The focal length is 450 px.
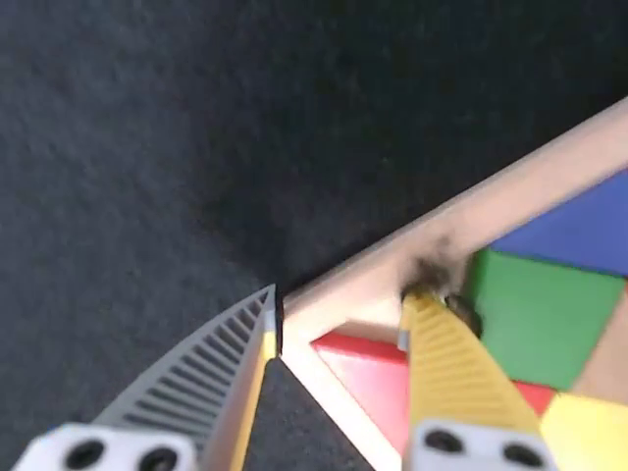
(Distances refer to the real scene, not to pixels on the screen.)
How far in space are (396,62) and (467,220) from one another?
0.037 metres

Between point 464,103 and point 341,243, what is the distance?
4.1 centimetres

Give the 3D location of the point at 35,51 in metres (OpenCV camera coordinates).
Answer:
(-0.055, -0.036, 0.091)

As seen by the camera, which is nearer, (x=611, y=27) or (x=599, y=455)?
(x=611, y=27)

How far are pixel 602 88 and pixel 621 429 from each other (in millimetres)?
93

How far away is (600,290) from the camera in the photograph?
0.102 m

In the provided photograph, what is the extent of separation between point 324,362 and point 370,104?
0.215ft

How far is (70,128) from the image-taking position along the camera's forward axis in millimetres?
98

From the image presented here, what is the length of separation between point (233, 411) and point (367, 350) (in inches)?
1.67

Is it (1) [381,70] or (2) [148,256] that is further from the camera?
(2) [148,256]

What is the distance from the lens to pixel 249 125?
0.315 ft

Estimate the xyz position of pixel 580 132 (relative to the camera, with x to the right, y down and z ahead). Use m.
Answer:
(0.056, -0.020, 0.091)

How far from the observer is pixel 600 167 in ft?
0.299

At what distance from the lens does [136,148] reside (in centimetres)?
9.9

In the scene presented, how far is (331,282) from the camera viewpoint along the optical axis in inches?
4.29

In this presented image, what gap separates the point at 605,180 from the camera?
0.302ft

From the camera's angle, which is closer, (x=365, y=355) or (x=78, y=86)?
(x=78, y=86)

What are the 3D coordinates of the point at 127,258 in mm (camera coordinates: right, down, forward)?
(-44, 7, 111)

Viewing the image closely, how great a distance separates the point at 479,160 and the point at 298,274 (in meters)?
0.049

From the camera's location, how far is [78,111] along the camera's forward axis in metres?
0.096

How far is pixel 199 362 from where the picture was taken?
0.093m
